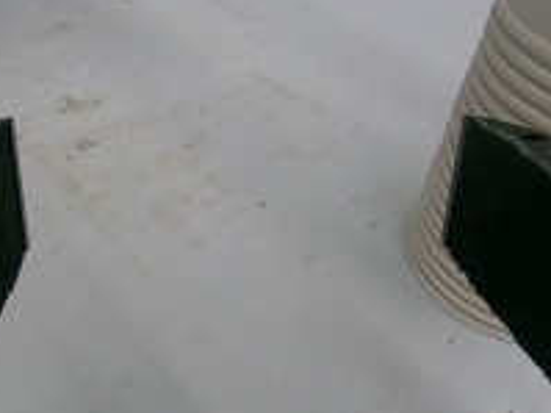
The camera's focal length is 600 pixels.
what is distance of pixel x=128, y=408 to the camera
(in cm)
17.9 cm, roughly.

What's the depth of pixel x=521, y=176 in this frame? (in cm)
9.7 cm or so.

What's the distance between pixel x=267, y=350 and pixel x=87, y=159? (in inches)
It's about 4.5 in.

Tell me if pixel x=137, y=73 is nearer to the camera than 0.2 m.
no

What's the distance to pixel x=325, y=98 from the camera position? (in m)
0.301 m from the camera.

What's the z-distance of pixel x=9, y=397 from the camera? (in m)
It's roughly 0.176 m from the lens.

